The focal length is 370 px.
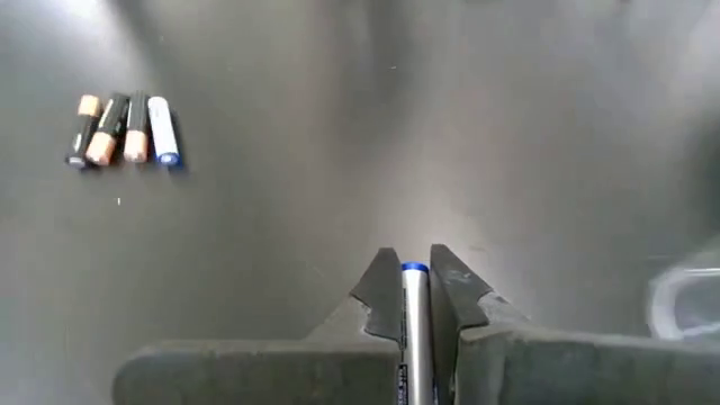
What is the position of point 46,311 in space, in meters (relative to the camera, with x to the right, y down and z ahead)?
(-0.138, 0.047, 0.158)

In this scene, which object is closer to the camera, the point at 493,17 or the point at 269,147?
the point at 269,147

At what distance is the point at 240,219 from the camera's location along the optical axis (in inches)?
7.02

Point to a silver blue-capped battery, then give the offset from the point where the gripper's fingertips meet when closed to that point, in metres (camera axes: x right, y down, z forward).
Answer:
(413, 309), offset (0.002, 0.006, -0.024)

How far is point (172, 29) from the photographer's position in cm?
24.9

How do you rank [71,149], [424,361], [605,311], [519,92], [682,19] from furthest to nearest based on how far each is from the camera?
[682,19]
[519,92]
[71,149]
[605,311]
[424,361]

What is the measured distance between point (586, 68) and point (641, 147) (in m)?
0.066

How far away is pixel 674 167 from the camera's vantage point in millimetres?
194

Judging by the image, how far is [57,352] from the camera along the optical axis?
150mm

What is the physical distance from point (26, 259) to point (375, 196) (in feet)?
0.551

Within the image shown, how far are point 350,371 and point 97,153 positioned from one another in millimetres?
207

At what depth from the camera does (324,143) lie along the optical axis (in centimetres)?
20.2

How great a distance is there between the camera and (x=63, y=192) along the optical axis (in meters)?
0.187

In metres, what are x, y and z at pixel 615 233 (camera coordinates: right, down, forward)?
(0.124, 0.015, 0.175)

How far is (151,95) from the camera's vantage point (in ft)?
0.719

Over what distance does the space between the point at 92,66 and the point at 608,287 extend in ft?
1.037

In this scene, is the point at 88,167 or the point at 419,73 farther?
the point at 419,73

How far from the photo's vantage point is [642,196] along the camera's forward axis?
0.185 meters
